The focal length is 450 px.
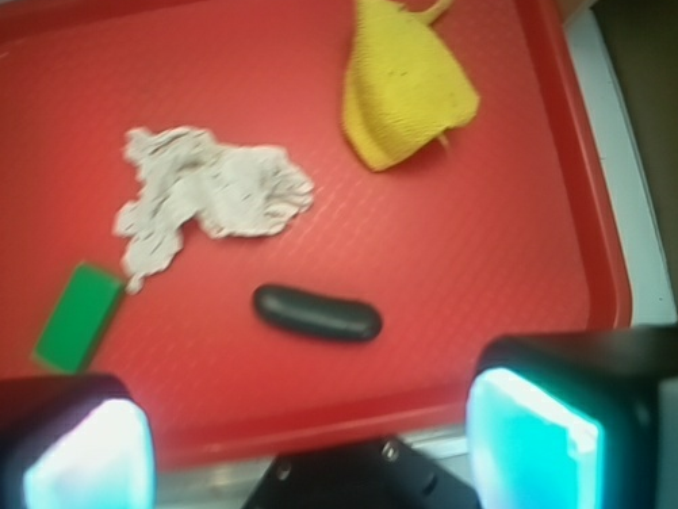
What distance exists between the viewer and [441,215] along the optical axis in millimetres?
276

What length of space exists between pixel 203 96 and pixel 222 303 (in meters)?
0.130

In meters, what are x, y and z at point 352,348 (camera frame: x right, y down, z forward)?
(0.008, 0.055, 0.263)

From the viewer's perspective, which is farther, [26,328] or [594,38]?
[594,38]

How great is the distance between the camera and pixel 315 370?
0.260m

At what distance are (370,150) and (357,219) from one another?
0.042 meters

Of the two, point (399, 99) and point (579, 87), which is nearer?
point (399, 99)

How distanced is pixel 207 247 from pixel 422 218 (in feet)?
0.430

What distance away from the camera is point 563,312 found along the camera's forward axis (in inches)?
10.81

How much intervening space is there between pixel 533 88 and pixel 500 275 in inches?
4.93

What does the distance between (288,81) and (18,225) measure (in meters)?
0.190

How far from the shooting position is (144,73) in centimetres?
27.2

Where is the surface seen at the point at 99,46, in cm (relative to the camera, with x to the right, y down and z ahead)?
(-15.5, -13.5, 27.2)

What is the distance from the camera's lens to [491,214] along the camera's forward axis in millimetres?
279

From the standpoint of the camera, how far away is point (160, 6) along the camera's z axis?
27.6cm

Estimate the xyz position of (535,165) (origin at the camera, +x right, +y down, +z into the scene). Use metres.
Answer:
(0.124, -0.056, 0.284)

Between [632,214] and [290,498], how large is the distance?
273 mm

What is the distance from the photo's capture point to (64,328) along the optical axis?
24.3 cm

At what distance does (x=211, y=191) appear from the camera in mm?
246

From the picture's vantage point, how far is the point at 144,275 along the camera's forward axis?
256mm

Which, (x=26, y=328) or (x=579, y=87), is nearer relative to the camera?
(x=26, y=328)
